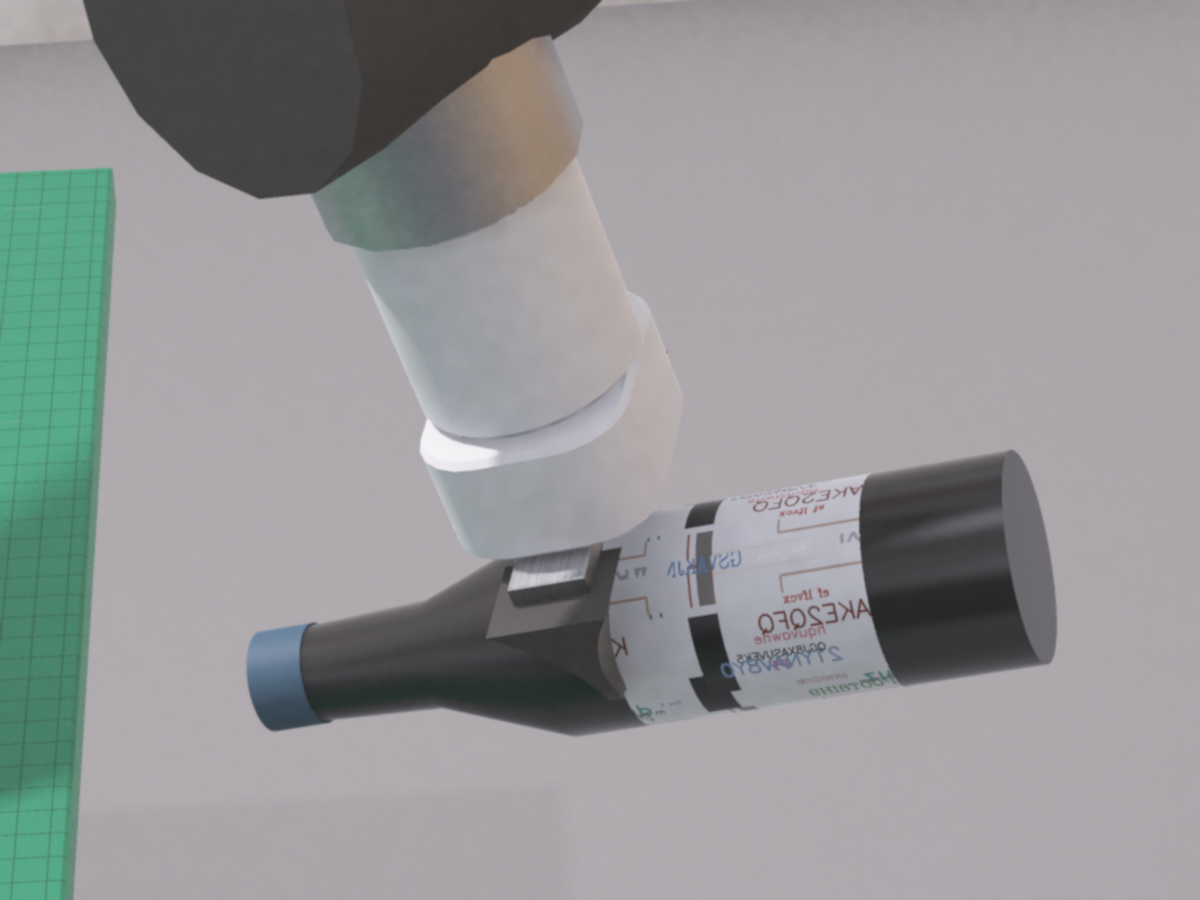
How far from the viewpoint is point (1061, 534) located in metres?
2.914

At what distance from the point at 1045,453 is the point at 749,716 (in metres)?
0.439

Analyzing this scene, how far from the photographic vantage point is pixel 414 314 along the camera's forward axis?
887mm

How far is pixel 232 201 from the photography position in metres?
3.327

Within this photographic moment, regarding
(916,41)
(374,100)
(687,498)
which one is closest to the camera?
(374,100)

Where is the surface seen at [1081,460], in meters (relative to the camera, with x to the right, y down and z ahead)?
(0.422, 0.009, 2.996)

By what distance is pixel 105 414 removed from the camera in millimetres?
3053

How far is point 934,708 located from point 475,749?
14.54 inches

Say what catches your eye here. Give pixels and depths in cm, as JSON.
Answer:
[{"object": "bottle", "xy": [719, 612], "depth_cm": 93.7}]

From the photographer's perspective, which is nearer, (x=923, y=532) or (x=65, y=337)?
(x=923, y=532)

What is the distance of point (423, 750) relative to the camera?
2700 mm

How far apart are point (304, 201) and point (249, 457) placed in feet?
1.343

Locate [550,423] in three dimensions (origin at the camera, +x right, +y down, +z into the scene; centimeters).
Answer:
(-1.3, -0.7, 90.1)

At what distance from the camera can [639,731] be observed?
2717 millimetres

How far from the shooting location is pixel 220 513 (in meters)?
2.939

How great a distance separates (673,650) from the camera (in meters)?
0.943

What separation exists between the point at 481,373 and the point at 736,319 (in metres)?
2.283

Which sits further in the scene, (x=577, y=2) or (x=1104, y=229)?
(x=1104, y=229)
